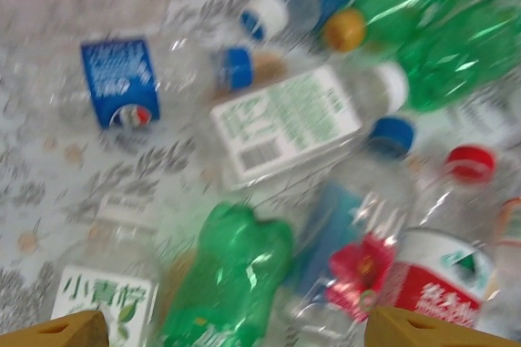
- With left and right reversed by mistake, which of the blue label near (119, 79) or the red-and-white label near (438, 280) would be picked as 'the one on the right'?
- the blue label
- Suppose a pointer is wrongly resting on the red-and-white label near (438, 280) instead of the barcode near (260, 154). To fix it, should it slide right or left in the picture?
- left
- If the image is revealed gradually from the bottom up, which of the blue label near (119, 79) or the crumpled green bottle near (219, 311) appears first?
- the crumpled green bottle
- If I want a cropped picture showing the crumpled green bottle near (219, 311) without the white-and-green label near (127, 338), should I cut from the right or left side?
- left
- In a 180-degree rotated copy of this photo, is the gripper to the right of the white-and-green label near (127, 338)?
- no
- Would it be a mistake to describe the blue label near (119, 79) as being to the left of the crumpled green bottle near (219, 311) in this photo?
- no
